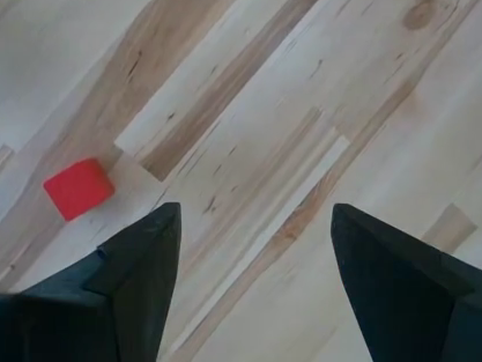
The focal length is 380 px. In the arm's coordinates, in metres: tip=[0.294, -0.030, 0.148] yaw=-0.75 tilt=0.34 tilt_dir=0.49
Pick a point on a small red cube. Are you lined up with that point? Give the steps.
Small red cube: pixel (78, 187)
Going straight down, the gripper lands at: (219, 177)
Gap right in the picture ≈ -0.089 m
Gap up in the picture ≈ -0.003 m
Picture right, in the arm's axes = (cos(yaw), sin(yaw)) = (cos(-0.75), sin(-0.75)) = (0.732, -0.682)
Picture up, in the arm's axes = (-sin(yaw), cos(yaw)) = (0.682, 0.732)
Move = gap right · picture right + gap up · picture up = -0.089 · (0.732, -0.682) + (-0.003) · (0.682, 0.732) = (-0.067, 0.059) m
New position = tip + move = (0.294, -0.030) + (-0.067, 0.059) = (0.227, 0.029) m
Distance to move = √((-0.067)² + 0.059²) = 0.089 m
Lined up (within 0.02 m)? 0.089 ≥ 0.02, so no
